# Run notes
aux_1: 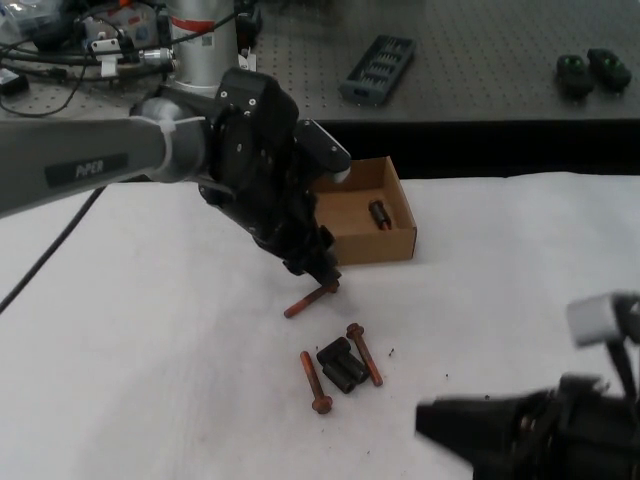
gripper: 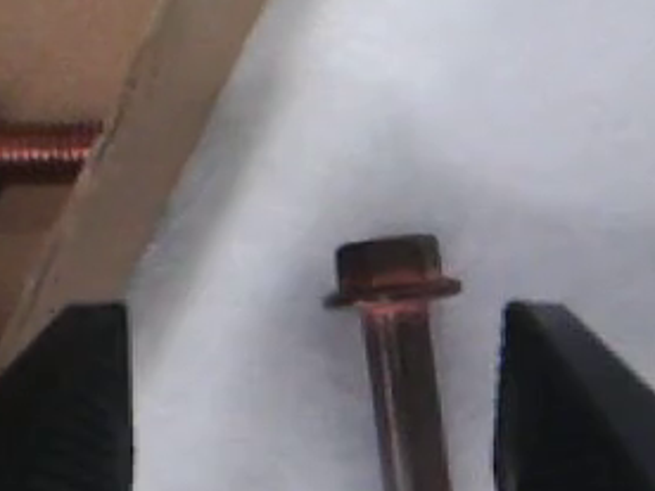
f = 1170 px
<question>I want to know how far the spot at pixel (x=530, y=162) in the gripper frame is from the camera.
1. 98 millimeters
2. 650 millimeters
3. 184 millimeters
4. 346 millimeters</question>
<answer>3.</answer>
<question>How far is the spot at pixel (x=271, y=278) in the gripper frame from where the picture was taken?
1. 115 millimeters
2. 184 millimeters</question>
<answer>2.</answer>
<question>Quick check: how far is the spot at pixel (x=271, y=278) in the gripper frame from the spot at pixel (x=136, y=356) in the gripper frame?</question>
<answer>24 millimeters.</answer>
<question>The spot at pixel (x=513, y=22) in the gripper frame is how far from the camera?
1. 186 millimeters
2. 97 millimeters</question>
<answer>1.</answer>
